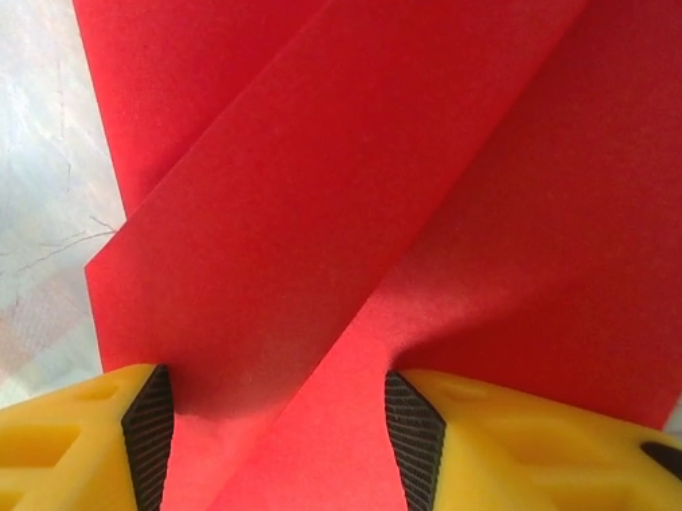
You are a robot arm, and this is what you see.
Please give the horizontal and the vertical move that line up the jaws with the paper at 390,135.
a: right by 1cm and down by 5cm b: right by 1cm and up by 5cm
b
